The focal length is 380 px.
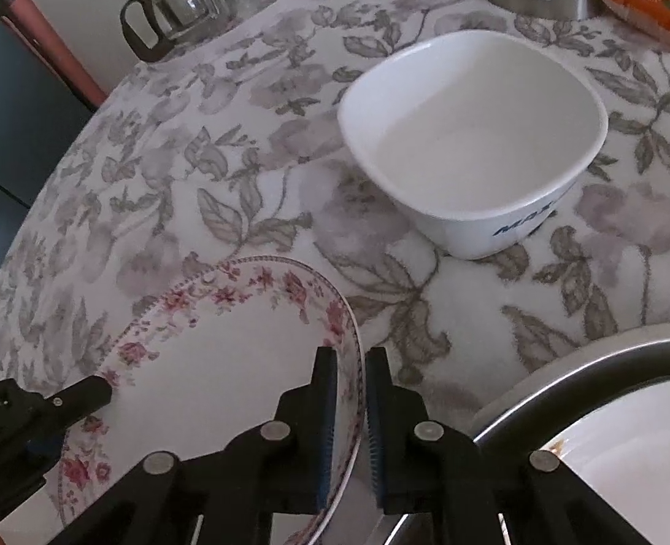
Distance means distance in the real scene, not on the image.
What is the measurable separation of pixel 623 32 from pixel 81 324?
52.0 cm

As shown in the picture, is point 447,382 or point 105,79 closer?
point 447,382

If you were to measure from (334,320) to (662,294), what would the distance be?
0.519 feet

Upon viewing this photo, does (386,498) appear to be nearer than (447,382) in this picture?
Yes

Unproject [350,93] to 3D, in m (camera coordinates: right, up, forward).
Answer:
(0.007, 0.085, 0.164)

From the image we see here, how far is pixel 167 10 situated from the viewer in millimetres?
375

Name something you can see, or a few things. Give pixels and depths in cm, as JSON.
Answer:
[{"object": "white square bowl", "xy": [473, 145], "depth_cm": 20.0}, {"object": "round metal basin", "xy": [645, 348], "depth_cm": 10.1}]

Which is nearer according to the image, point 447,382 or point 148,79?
point 447,382

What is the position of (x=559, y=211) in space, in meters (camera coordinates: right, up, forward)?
(0.116, 0.031, 0.168)

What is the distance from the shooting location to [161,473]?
6.4cm

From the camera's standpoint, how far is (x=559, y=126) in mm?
143

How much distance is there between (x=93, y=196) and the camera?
34.0 centimetres

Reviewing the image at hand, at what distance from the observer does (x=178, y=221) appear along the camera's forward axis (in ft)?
0.865

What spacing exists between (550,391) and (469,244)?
0.068 metres

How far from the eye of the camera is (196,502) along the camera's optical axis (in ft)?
0.213

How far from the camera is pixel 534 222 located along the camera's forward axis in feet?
0.483

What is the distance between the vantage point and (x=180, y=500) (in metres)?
0.063

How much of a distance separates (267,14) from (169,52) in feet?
0.511
